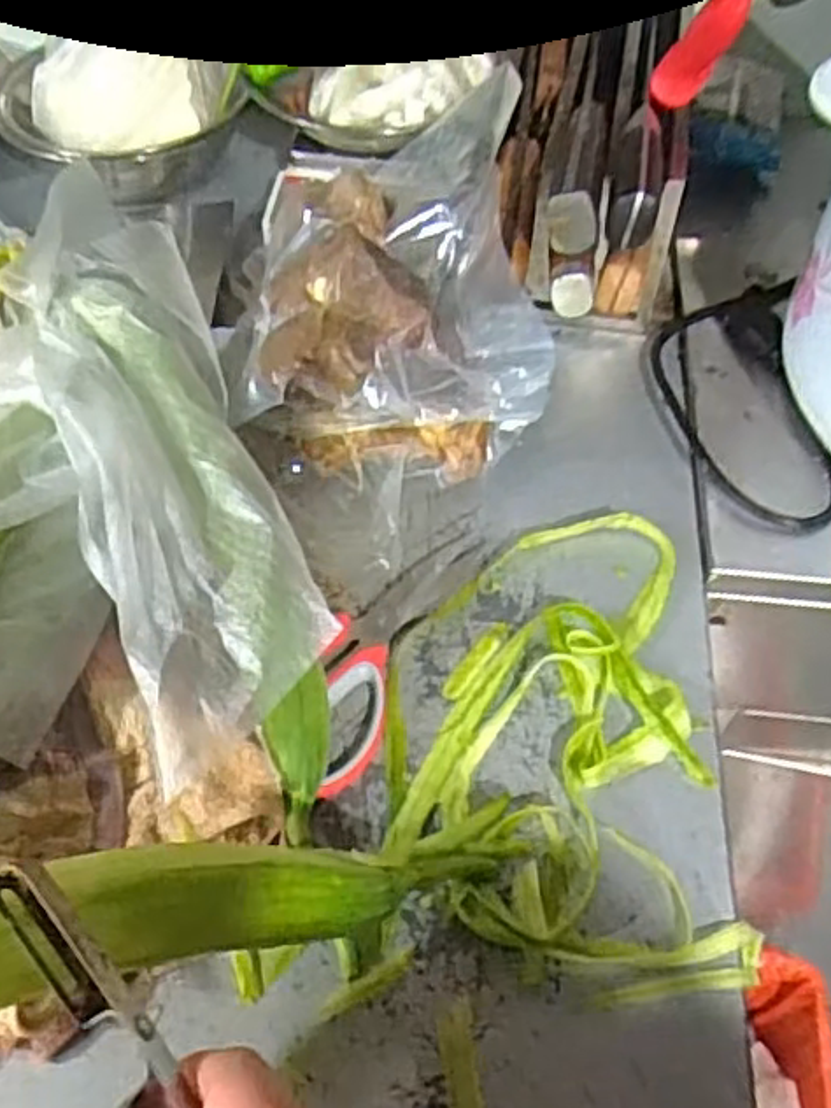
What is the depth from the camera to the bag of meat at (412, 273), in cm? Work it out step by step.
Edge pixels: (477, 86), (477, 476)
Physical size across the line of sight: about 23.0 cm
Size in the image = 476 - 86 = 390 px
Focal length: about 1000 px
Depth = focal length * physical size / size in the image = 1000 * 23.0 / 390 = 59.0 cm
